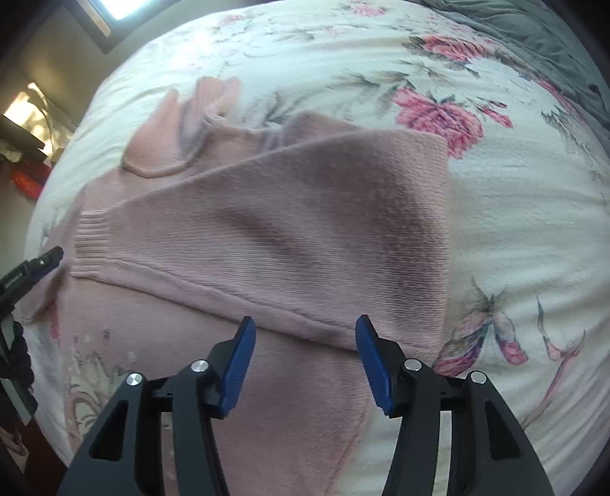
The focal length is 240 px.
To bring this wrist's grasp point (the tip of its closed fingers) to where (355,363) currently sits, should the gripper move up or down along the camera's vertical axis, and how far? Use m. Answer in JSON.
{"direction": "down", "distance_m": 0.033}

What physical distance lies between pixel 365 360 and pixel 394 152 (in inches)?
4.69

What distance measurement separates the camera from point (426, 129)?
158 millimetres

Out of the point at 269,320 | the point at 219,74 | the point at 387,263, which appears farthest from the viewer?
the point at 219,74

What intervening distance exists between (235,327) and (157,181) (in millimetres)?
197

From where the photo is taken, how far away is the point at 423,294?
132 mm

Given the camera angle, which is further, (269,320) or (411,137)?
(269,320)

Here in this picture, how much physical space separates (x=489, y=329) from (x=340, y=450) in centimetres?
14.0

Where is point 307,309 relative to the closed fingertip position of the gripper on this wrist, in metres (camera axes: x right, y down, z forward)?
(-0.001, -0.002, 0.030)

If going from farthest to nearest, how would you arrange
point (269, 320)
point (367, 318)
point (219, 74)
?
point (219, 74), point (269, 320), point (367, 318)

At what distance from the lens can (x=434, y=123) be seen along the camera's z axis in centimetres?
15.7

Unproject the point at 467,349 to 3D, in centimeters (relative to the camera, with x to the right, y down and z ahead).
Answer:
(11.1, 6.2, 12.5)

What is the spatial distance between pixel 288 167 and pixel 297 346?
0.419ft

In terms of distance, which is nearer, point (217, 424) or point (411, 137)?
point (411, 137)

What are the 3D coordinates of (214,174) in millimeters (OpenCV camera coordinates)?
(-84, -78, 192)

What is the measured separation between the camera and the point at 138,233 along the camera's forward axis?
0.699 ft

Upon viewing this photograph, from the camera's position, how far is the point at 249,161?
0.17 m

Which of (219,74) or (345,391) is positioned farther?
(219,74)

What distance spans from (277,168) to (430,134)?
11.3 centimetres

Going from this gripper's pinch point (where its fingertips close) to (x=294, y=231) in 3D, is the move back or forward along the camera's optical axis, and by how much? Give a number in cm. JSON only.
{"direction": "forward", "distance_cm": 3.5}

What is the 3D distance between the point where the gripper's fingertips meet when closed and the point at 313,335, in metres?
0.03

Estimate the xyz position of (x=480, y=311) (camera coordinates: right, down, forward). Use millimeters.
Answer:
(119, 36, 125)

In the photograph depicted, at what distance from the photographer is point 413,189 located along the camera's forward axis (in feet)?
0.41

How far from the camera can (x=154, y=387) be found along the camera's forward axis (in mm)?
64

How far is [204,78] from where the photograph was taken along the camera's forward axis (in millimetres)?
226

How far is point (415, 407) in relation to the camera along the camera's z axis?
5.5 centimetres

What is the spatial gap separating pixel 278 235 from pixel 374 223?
0.07 meters
